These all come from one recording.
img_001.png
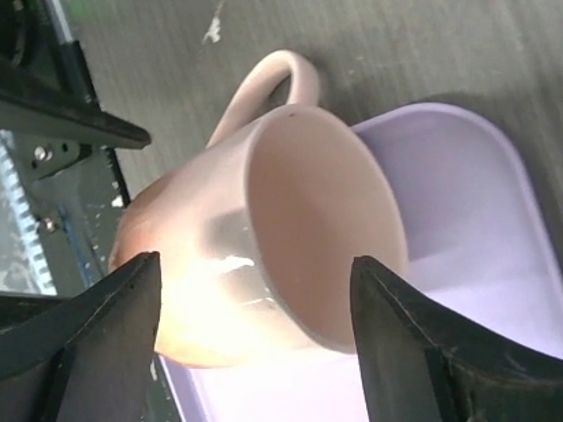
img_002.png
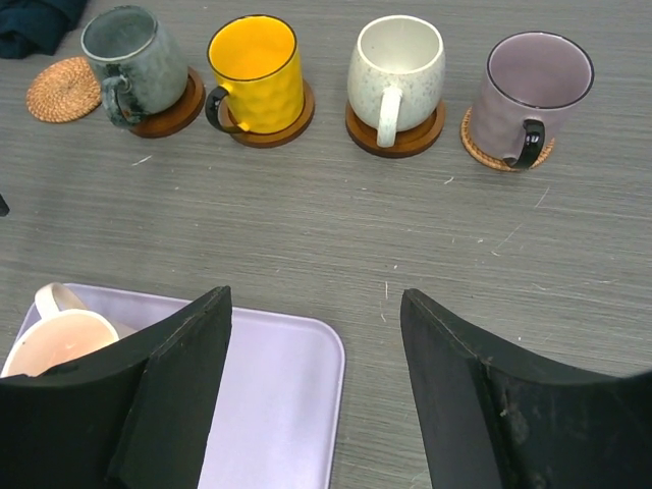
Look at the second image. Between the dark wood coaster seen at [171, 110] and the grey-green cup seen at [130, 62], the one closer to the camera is the grey-green cup.
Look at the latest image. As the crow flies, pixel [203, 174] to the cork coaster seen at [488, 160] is 30.5 cm.
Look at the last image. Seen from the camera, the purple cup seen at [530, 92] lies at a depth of 39.0 cm.
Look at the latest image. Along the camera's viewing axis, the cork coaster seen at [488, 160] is 41.2 cm out.
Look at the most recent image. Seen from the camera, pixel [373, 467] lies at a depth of 31.8 cm.
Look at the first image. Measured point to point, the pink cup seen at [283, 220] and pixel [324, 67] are 7.3 cm apart.
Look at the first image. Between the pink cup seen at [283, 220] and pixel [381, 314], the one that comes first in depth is pixel [381, 314].
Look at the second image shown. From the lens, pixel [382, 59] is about 40.0 cm away.
